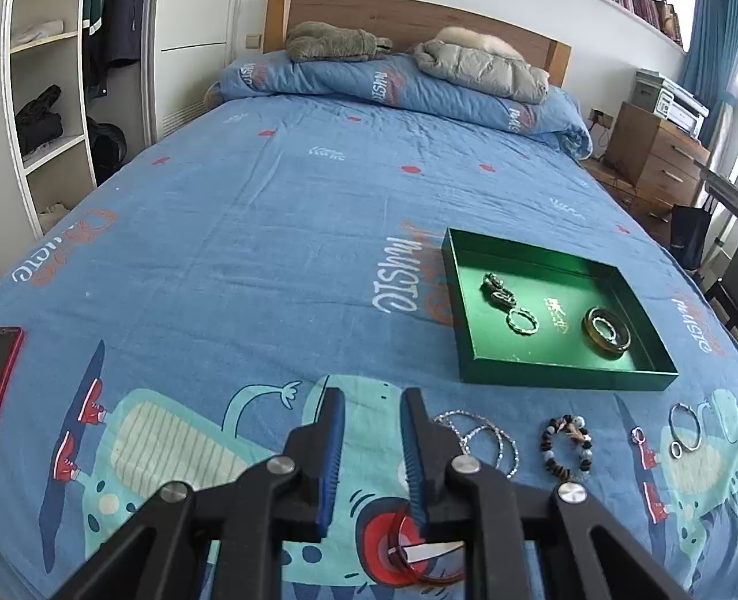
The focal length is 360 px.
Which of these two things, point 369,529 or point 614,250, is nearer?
point 369,529

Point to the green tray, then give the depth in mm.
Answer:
(561, 370), 297 mm

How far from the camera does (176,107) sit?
1197 millimetres

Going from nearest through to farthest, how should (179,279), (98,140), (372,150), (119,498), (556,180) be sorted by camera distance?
(119,498)
(179,279)
(372,150)
(556,180)
(98,140)

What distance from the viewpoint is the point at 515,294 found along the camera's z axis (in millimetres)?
417

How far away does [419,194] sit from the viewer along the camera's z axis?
0.602m

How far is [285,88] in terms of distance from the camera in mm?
1147

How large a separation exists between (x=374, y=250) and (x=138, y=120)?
4.316 feet

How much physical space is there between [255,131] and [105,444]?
798mm

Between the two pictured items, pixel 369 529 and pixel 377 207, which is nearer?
pixel 369 529

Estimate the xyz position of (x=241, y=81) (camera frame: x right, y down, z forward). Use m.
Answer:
(-0.488, -0.832, 1.104)

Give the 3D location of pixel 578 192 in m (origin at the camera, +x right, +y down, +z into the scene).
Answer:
(0.611, -0.318, 0.873)

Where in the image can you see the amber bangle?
(424,546)

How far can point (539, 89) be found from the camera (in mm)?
1104

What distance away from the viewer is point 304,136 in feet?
2.574

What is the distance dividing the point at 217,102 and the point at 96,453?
1.364 m

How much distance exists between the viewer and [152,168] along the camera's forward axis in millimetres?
610

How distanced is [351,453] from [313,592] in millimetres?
114

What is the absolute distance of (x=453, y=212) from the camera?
1.830 feet
